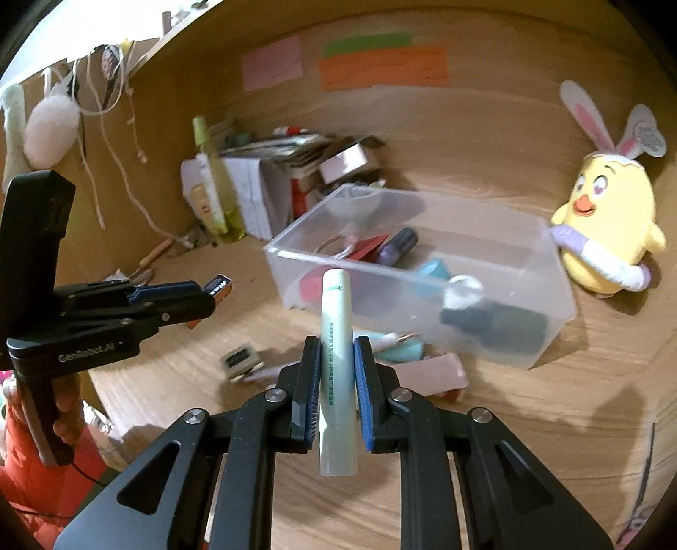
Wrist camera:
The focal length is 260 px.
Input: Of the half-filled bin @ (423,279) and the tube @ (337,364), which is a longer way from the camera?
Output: The half-filled bin
